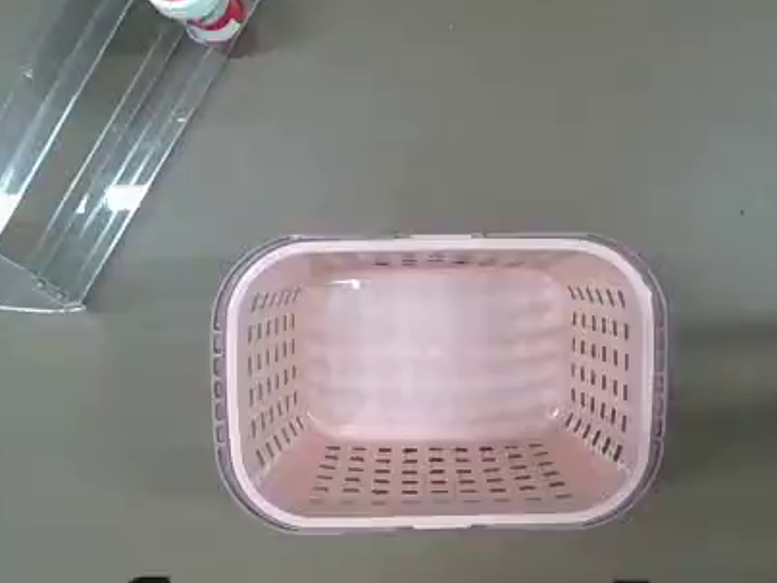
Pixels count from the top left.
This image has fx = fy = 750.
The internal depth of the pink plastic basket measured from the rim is 17.2 cm.
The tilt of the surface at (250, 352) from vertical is 6°.
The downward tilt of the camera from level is 87°.
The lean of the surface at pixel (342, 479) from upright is 5°.
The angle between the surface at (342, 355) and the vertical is 89°.
